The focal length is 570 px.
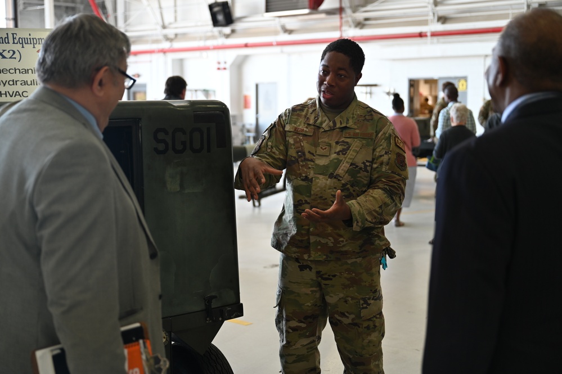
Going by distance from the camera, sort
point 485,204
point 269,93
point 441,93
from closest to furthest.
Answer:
point 485,204 → point 441,93 → point 269,93

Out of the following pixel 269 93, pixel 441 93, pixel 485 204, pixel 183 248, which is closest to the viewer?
pixel 485 204

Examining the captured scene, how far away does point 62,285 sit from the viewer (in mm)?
1211

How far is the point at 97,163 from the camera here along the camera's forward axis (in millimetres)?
1262

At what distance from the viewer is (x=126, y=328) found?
53.2 inches

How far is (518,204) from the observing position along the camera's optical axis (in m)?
1.21

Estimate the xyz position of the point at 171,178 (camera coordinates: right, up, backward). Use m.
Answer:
(-0.43, 0.03, -2.24)

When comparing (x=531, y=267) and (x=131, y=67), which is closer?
(x=531, y=267)

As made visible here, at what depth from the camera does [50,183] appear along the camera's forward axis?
1.22 metres

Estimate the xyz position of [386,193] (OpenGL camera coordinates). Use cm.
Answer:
(42, -2, -231)

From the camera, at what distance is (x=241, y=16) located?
16.2 meters

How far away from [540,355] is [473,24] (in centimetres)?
1304

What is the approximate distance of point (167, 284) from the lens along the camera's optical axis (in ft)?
7.36

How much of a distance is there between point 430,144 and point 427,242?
1962 mm

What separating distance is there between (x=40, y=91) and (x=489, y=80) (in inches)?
41.6

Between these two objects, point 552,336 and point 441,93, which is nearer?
point 552,336

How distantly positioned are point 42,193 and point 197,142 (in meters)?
1.10

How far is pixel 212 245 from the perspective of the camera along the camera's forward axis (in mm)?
2332

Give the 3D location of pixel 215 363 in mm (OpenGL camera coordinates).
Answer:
(-284, -763, -2484)

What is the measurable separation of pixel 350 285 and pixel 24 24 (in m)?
15.5

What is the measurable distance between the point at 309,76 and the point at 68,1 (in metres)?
7.40

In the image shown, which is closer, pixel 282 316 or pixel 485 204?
pixel 485 204

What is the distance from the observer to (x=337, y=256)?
2.35m
